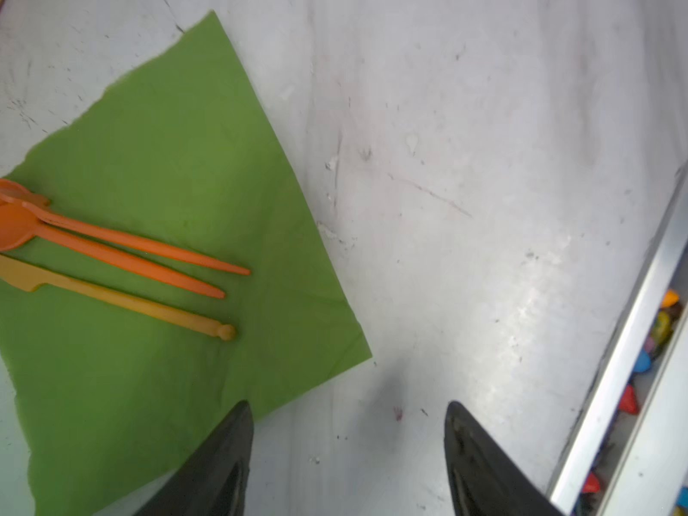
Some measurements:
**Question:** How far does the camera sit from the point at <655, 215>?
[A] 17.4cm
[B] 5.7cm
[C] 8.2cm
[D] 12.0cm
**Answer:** D

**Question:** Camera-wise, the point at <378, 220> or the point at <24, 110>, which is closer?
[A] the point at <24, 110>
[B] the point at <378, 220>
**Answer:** B

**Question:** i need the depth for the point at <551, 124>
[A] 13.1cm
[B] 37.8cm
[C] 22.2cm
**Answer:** A

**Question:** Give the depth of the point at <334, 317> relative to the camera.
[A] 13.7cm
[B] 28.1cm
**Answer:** A

